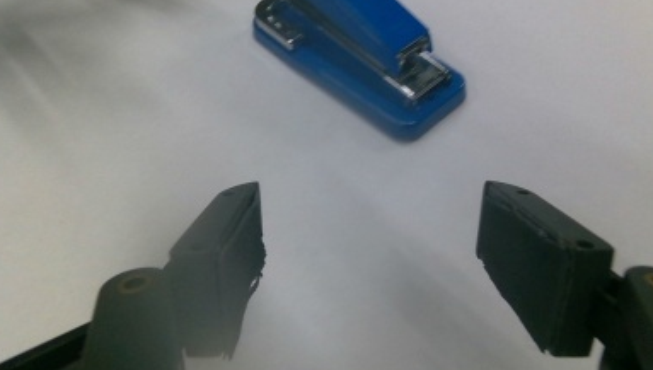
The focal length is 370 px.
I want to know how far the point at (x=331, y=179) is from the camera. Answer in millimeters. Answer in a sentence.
In this image, the depth of the point at (x=331, y=179) is roughly 169 mm.

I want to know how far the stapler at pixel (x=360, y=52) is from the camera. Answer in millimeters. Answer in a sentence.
In this image, the depth of the stapler at pixel (x=360, y=52) is roughly 179 mm.

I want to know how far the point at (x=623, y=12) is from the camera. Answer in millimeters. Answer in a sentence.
In this image, the depth of the point at (x=623, y=12) is roughly 201 mm.

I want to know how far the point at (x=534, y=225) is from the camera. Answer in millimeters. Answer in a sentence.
In this image, the depth of the point at (x=534, y=225) is roughly 74 mm.

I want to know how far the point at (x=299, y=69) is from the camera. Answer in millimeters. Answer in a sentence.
In this image, the depth of the point at (x=299, y=69) is roughly 205 mm.

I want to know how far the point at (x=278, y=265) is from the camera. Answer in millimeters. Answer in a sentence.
In this image, the depth of the point at (x=278, y=265) is roughly 152 mm.

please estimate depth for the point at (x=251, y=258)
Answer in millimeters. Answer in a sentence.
In camera coordinates, the point at (x=251, y=258) has a depth of 89 mm.

